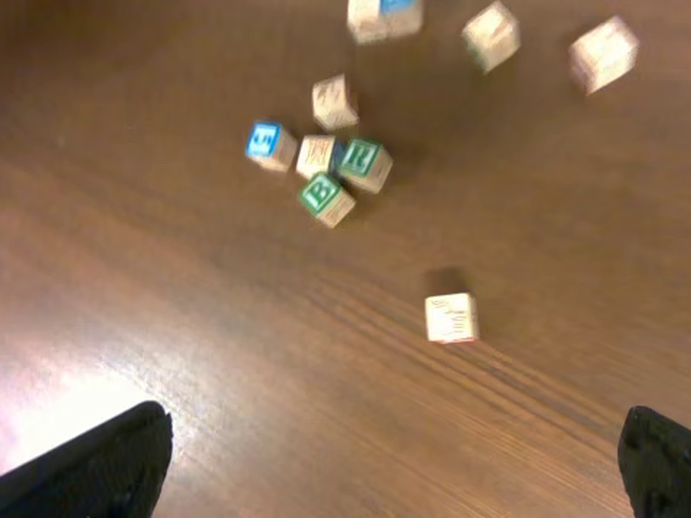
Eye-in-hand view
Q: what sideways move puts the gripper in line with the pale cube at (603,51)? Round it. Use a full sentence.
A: The sideways correction needed to align the end effector with the pale cube at (603,51) is 15 centimetres to the right.
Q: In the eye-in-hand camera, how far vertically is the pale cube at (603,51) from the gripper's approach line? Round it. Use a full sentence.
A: Viewed through the wrist-mounted camera, the pale cube at (603,51) is displaced vertically from the gripper's boresight by 7 centimetres up.
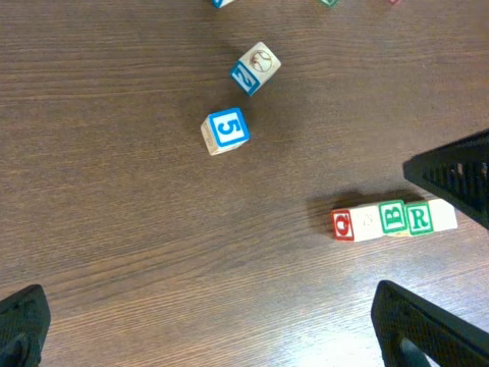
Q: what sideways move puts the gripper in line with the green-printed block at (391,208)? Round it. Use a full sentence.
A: The sideways correction needed to align the end effector with the green-printed block at (391,208) is 17 centimetres to the right.
